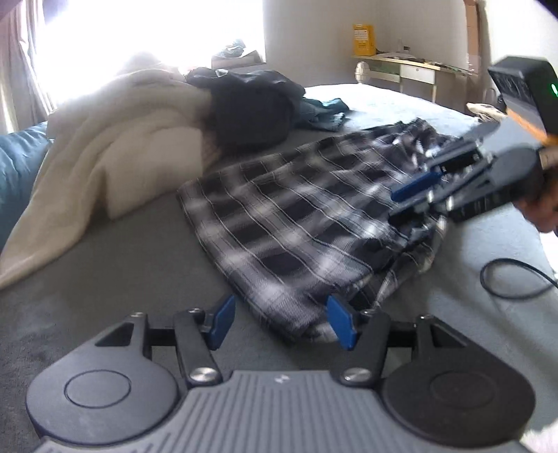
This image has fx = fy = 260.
Find which of the spot at (253, 368) and the grey bed at (122, 279) lies farther from the camera. Answer: the grey bed at (122, 279)
What is the depth value of the cream blanket at (115, 139)? No need to be exact. Answer: 309 mm
am i right that the spot at (274, 293) is further from camera than the spot at (187, 75)
(yes/no) Answer: no
Please give distance of the spot at (253, 368) from the cream blanket at (115, 139). No need to be exact. Answer: 354 mm
is the spot at (270, 63) further away than 2700 mm from cam
(yes/no) Answer: no
Along the viewing direction, how far away is the spot at (342, 167)? No need to be exact. Answer: 341 mm
How much distance lies between the spot at (342, 167) and the grey bed at (122, 279), point to point? No need to be exact. Answer: 302 mm
